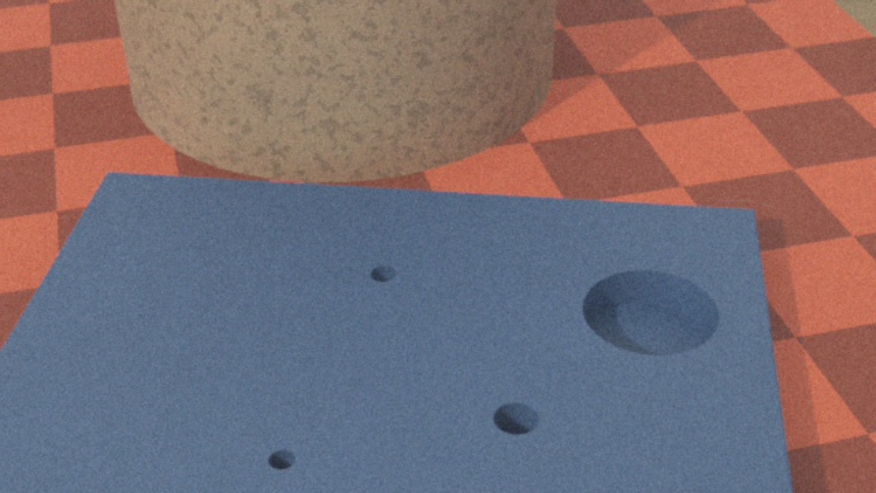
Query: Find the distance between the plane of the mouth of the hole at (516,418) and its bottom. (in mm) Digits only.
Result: 7
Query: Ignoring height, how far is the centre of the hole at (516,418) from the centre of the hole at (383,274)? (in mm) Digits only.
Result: 53
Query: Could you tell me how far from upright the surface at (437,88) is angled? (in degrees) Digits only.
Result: 1
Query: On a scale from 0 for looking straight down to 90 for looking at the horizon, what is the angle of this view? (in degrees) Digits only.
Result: 54
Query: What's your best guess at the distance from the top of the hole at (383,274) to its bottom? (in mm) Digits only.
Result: 3
